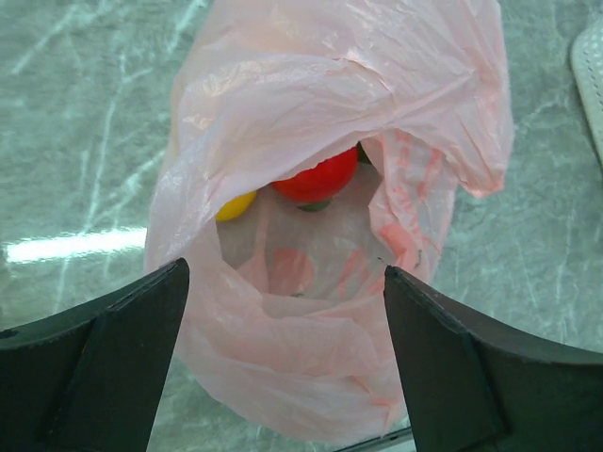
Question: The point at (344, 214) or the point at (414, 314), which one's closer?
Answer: The point at (414, 314)

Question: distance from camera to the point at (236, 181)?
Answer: Approx. 17.8 cm

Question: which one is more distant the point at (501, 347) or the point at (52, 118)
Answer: The point at (52, 118)

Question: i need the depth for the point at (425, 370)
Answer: Approx. 10.1 cm

